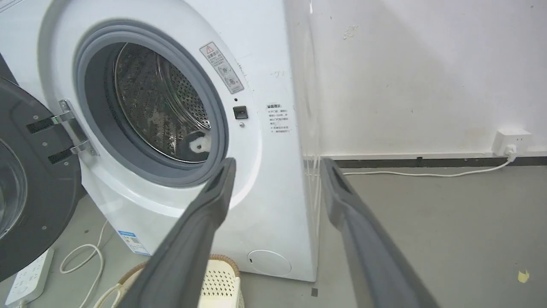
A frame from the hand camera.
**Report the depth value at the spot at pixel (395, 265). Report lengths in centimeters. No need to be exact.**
around 6 cm

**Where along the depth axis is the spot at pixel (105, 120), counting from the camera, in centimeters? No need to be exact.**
around 48 cm

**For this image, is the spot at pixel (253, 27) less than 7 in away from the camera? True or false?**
false

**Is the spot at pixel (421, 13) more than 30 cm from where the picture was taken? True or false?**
true

